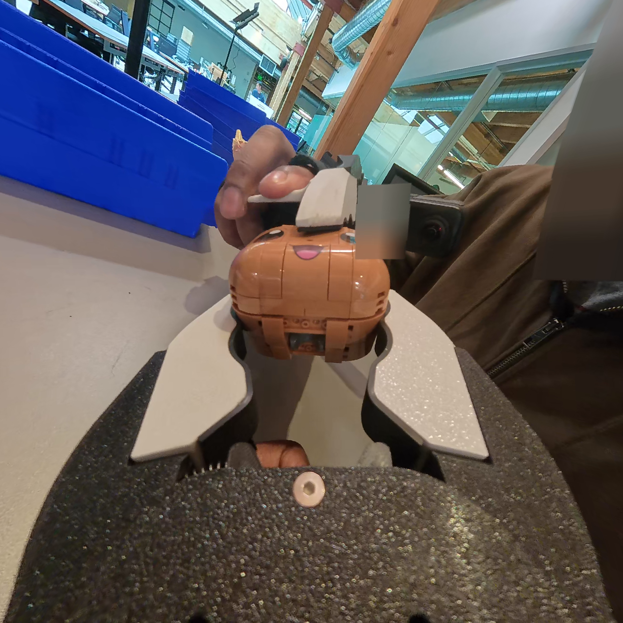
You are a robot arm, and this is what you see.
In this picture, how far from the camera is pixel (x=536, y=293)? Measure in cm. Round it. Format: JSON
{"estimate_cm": 25}
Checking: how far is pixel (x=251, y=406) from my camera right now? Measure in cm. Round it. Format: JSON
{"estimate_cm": 7}
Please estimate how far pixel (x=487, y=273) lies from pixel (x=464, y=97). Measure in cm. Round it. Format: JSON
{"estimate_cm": 442}
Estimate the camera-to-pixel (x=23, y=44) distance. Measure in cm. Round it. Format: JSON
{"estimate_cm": 30}
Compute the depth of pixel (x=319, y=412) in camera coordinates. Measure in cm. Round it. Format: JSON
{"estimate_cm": 22}
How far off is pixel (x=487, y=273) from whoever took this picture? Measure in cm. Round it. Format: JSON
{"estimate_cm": 30}
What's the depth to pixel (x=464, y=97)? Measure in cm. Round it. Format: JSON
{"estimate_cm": 334}
